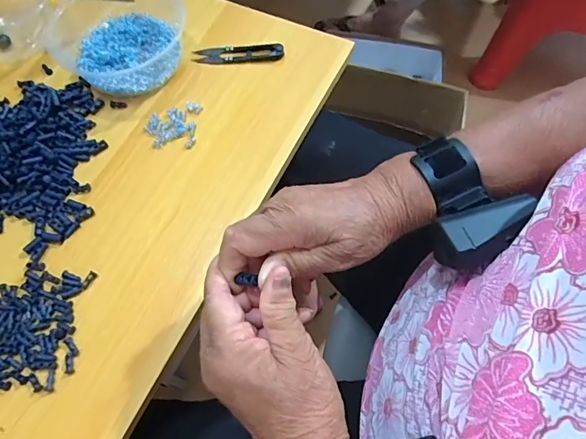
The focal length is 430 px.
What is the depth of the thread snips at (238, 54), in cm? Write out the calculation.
Edges: (194, 59), (284, 52)
Real size ≈ 10.3 cm
Size in the image = √((284 - 194)² + (59 - 52)²) = 90 px
Distance from the camera = focal length × real size / size in the image = 430 × 10.3 / 90 = 49.2 cm
